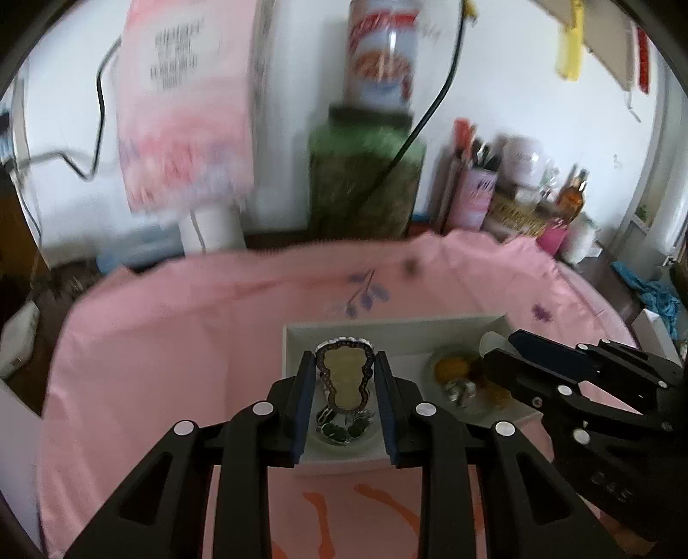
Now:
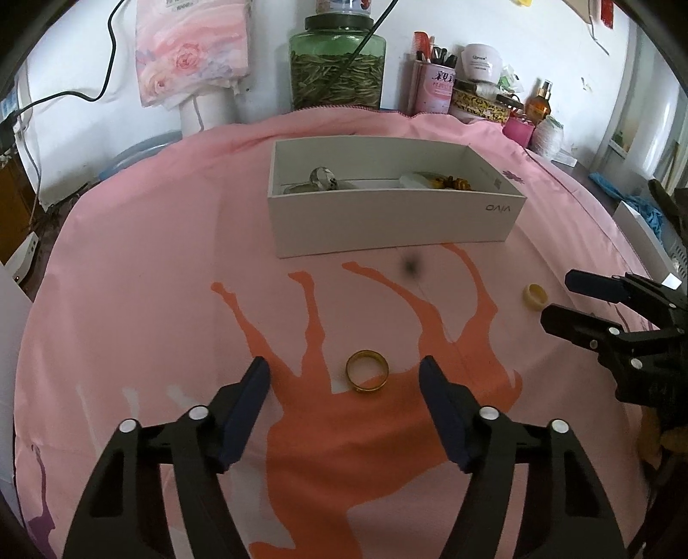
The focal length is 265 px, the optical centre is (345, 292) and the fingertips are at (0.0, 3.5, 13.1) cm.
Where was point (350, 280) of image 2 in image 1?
[361, 504]
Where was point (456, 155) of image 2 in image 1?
[488, 324]
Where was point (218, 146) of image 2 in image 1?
[221, 285]
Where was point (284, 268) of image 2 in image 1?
[300, 487]
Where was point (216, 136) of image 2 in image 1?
[217, 271]
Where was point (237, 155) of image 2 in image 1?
[243, 302]
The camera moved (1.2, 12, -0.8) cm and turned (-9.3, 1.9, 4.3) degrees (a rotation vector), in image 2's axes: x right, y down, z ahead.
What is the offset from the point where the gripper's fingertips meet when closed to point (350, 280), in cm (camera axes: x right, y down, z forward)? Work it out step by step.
Same point in image 1: (361, 504)
Lens distortion: too large to triangulate
Depth by eye: about 15.8 cm
Right of the camera = (x - centre x) * depth / focal length = (350 - 345) * 15.8 / 265 = 0.3 cm
Down from the camera = (y - centre y) * depth / focal length = (280 - 292) * 15.8 / 265 = -0.7 cm
Offset = (right, down, depth) - fingertips = (0.3, -0.7, 15.8) - (0.0, 3.5, 13.1) = (0.3, -4.2, 2.7) cm
Is that point where the fingertips would close? no
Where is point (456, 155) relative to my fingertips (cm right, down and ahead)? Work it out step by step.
Same point in image 1: (488, 324)
Lens distortion: too large to triangulate
Depth by eye: about 21.6 cm
Right of the camera: about 10.8 cm
Down from the camera: about -13.3 cm
Offset = (right, down, depth) - fingertips = (10.8, -13.3, 21.6) - (0.0, 3.5, 13.1) = (10.8, -16.8, 8.5) cm
Is that point where the fingertips would close? no
